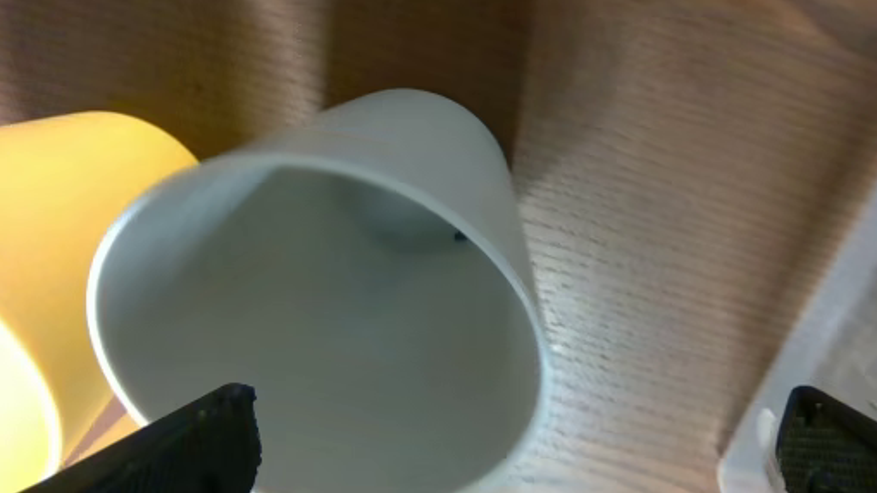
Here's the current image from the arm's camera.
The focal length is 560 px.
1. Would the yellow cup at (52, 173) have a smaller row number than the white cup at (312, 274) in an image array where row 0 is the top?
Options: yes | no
yes
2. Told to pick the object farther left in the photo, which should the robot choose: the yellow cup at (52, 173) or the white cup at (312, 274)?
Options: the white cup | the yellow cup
the yellow cup
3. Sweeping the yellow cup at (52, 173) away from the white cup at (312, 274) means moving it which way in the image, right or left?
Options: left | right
left
